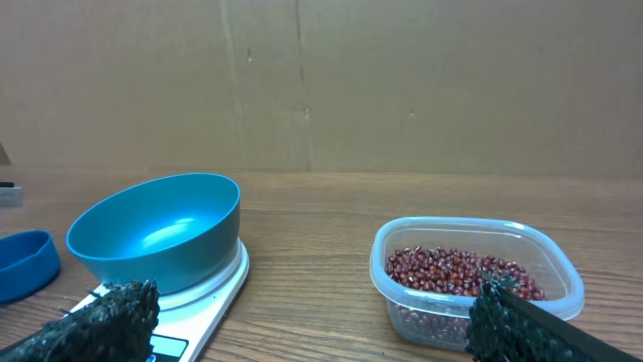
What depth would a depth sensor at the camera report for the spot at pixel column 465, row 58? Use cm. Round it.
~52 cm.
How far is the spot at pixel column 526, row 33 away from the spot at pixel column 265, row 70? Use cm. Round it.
~43 cm.
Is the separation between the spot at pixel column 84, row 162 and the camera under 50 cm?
No.
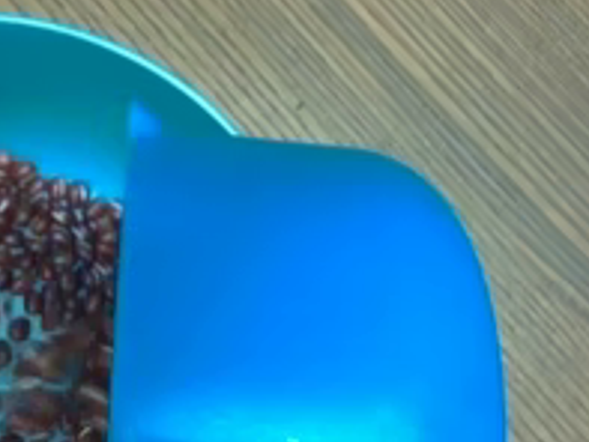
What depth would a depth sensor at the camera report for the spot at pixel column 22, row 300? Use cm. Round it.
~27 cm.
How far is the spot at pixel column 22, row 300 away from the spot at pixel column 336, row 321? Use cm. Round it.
~18 cm.
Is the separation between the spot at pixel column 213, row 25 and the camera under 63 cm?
Yes.
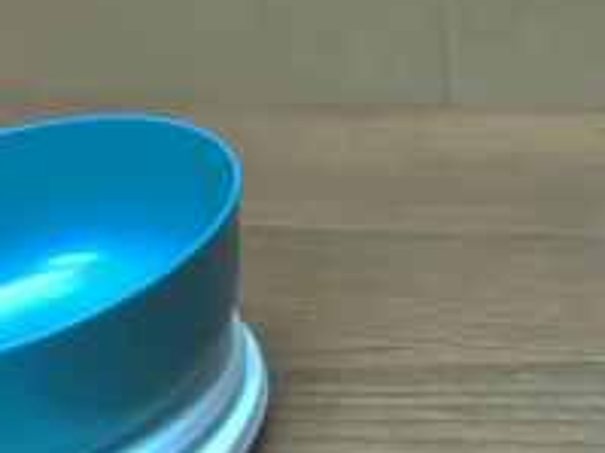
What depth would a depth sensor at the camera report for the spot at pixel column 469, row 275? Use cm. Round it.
~47 cm.
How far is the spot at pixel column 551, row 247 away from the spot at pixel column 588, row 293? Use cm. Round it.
~4 cm.
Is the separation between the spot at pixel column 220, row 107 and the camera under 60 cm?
No.
